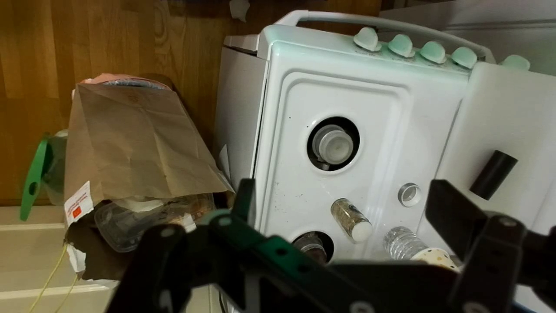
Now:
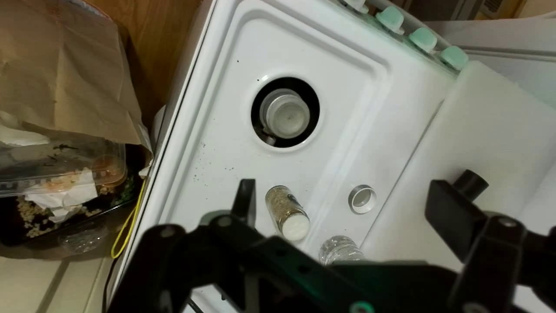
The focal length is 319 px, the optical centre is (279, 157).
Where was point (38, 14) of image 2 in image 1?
[128, 108]
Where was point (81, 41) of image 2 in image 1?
[160, 118]
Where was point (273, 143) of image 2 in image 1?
[328, 168]
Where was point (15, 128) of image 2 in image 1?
[143, 201]
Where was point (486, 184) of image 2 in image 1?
[515, 160]
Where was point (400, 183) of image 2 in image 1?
[439, 174]
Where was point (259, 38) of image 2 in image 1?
[302, 97]
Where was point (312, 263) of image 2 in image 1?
on the gripper
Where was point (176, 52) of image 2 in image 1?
[213, 86]
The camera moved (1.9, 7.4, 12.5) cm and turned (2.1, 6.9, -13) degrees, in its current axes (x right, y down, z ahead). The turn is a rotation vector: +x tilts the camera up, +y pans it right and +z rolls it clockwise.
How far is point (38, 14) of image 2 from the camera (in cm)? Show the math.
Same point in image 1: (128, 108)
Lens distortion: small
Corrected for the turn = (128, 108) rotated by (-2.1, -6.9, 13) degrees = (94, 78)
Shift in y = 78 - 14 = 64 px
Pixels from centre = 78 - 157 = -79 px
Depth = (focal length * move down - pixels from centre * move ahead) / shift = (319 * 7.4 - (-79) * 12.5) / 64 = (2360.6 - (-987.5)) / 64 = 3348.1 / 64 = 52.3 cm
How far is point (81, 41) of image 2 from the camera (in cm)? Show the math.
Same point in image 1: (160, 118)
Lens distortion: small
Corrected for the turn = (160, 118) rotated by (-2.1, -6.9, 13) degrees = (126, 97)
Shift in y = 97 - 41 = 56 px
Pixels from centre = 97 - 157 = -60 px
Depth = (focal length * move down - pixels from centre * move ahead) / shift = (319 * 7.4 - (-60) * 12.5) / 56 = (2360.6 - (-750)) / 56 = 3110.6 / 56 = 55.5 cm
